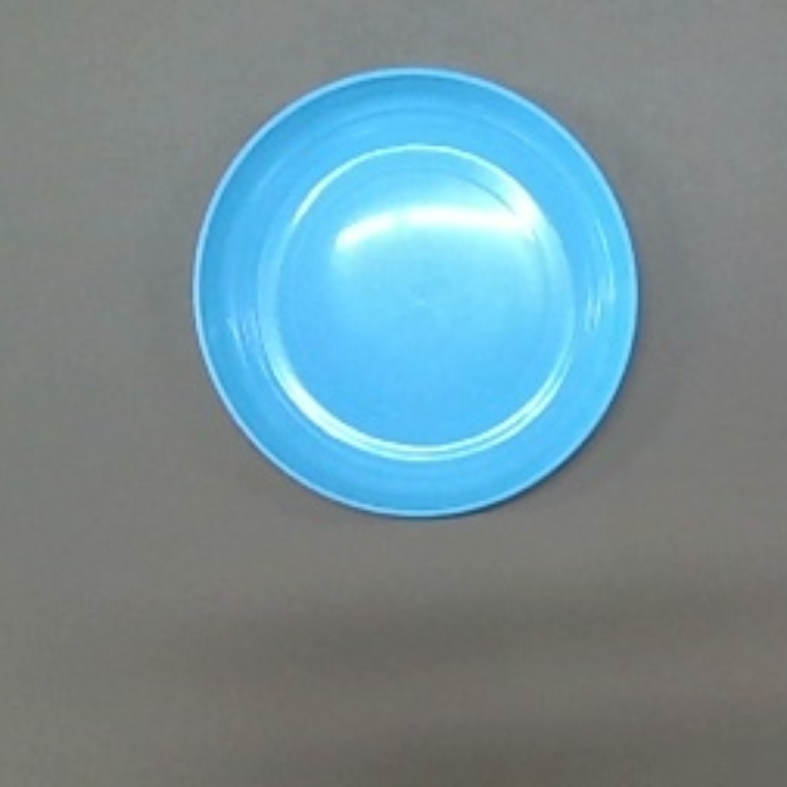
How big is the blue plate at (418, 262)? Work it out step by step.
True span: about 19.6 cm
Edges: (416, 69), (416, 514)
Apparent span = 514 - 69 = 445 px
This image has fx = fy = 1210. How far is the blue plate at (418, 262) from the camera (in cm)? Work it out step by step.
Distance from the camera = focal length * true span / apparent span = 1210 * 19.6 / 445 = 53.3 cm
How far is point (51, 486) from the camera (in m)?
0.570
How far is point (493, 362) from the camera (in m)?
0.556
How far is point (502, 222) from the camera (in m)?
0.548
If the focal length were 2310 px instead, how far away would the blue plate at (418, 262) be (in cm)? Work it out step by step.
Distance from the camera = focal length * true span / apparent span = 2310 * 19.6 / 445 = 101.7 cm
